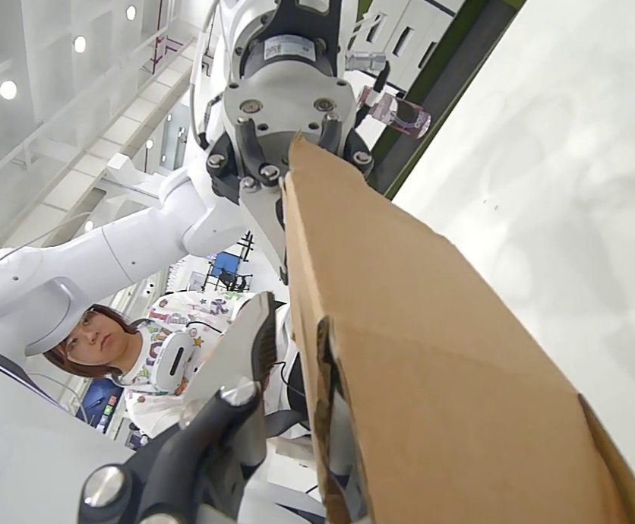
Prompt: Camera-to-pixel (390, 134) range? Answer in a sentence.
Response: The camera sees pixel (390, 134) at a depth of 118 cm.

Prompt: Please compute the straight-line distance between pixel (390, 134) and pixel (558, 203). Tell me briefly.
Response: Straight-line distance, pixel (390, 134) to pixel (558, 203): 97 cm.

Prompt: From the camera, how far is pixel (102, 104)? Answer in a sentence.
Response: The photo places pixel (102, 104) at a depth of 575 cm.

